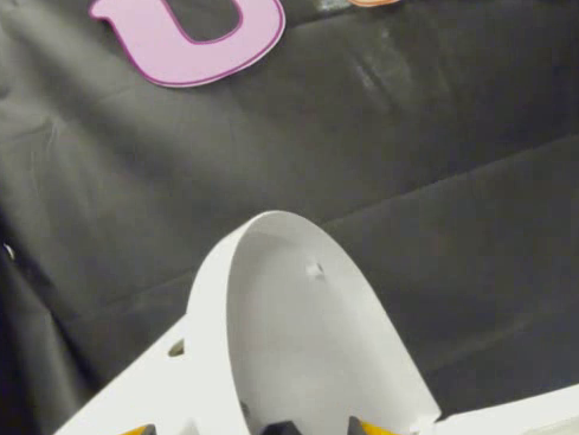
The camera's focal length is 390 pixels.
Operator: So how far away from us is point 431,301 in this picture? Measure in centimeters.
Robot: 64.7 cm
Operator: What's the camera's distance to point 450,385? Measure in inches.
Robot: 26.6 in
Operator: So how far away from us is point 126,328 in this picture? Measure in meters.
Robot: 0.598 m
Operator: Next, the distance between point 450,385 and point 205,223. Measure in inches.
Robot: 23.7 in
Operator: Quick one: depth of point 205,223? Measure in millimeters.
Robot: 606 mm
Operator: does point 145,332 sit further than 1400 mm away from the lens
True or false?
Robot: false
